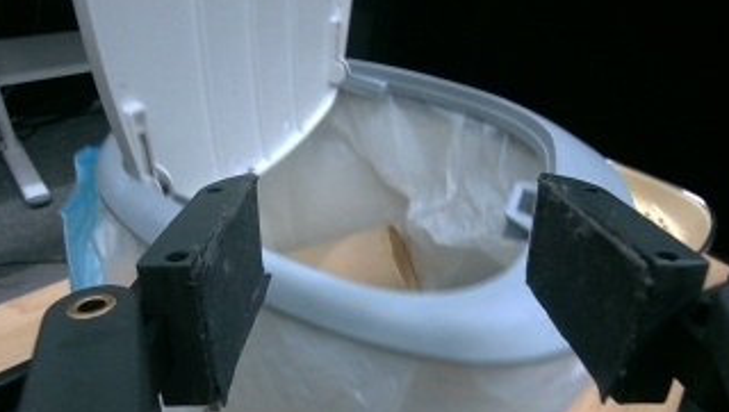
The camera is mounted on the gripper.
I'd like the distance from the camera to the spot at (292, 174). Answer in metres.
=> 0.320 m
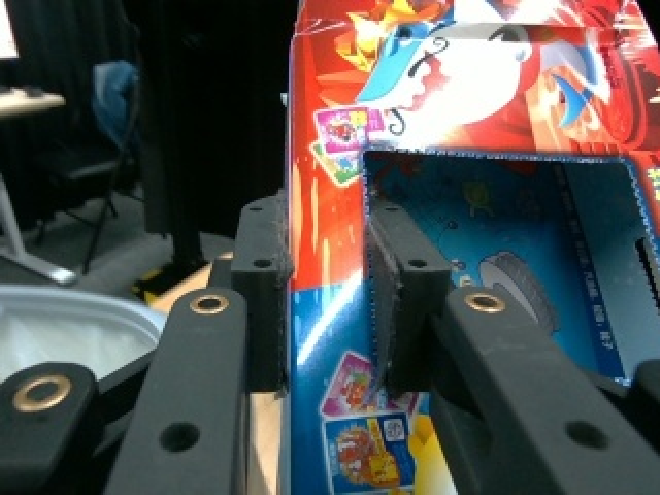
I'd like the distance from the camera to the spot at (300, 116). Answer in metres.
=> 0.101 m
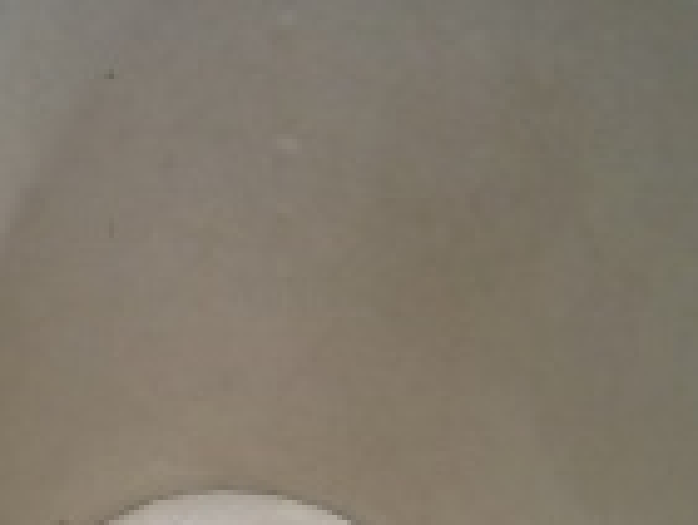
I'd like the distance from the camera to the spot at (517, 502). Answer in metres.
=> 0.124 m
